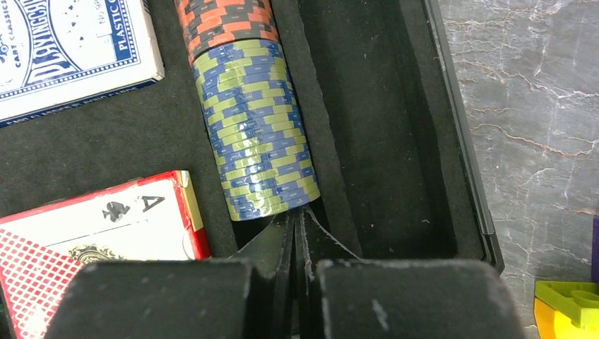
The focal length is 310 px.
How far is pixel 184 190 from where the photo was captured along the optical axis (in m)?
0.127

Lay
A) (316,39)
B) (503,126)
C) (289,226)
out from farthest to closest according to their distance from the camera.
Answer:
1. (503,126)
2. (316,39)
3. (289,226)

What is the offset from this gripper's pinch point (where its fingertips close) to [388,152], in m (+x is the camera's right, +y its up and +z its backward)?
(0.047, 0.026, -0.004)

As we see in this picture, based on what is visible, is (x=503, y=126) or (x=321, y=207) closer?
(x=321, y=207)

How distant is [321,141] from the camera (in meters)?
0.129

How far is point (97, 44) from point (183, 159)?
59mm

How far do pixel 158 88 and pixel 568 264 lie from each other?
0.811ft

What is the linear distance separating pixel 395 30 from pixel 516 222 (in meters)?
0.138

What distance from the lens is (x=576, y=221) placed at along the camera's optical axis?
0.181 metres

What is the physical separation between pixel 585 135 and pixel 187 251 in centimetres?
22.7

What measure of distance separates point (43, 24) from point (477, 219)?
0.664 feet

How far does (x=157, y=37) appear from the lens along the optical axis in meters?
0.131

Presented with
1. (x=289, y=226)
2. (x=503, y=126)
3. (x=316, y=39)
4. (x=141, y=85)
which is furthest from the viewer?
(x=503, y=126)

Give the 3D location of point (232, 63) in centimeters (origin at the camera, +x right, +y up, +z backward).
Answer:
(-2.4, 4.0, -11.4)

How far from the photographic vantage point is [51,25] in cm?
12.9

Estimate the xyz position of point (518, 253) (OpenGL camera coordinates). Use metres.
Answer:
(0.134, -0.051, -0.184)

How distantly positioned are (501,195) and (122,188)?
204 millimetres

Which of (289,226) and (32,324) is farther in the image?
(32,324)

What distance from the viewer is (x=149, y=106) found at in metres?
0.132

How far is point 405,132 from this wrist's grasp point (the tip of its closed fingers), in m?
0.066

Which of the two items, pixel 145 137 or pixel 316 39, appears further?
pixel 316 39

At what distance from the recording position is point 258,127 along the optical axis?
115 mm

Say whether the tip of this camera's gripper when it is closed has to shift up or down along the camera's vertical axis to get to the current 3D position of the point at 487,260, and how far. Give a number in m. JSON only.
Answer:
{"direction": "down", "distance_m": 0.022}

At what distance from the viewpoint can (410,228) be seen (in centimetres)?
15.4

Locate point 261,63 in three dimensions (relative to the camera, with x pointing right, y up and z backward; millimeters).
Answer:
(-14, 41, -117)

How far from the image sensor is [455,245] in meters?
0.132

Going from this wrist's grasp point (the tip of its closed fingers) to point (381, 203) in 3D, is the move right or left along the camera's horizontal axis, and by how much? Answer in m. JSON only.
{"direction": "right", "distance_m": 0.044}
